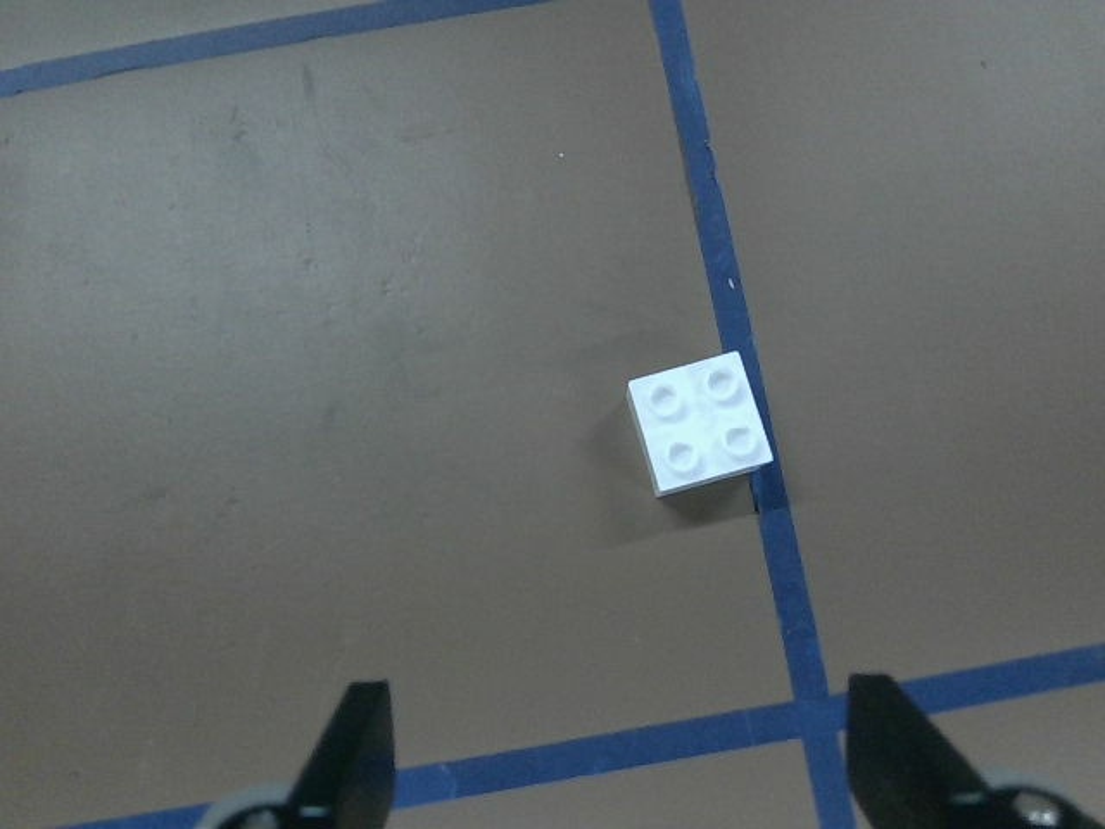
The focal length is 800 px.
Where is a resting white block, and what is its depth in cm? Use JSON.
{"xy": [696, 415], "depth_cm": 21.7}
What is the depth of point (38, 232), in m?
0.26
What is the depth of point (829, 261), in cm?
24.5
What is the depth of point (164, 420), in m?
0.24
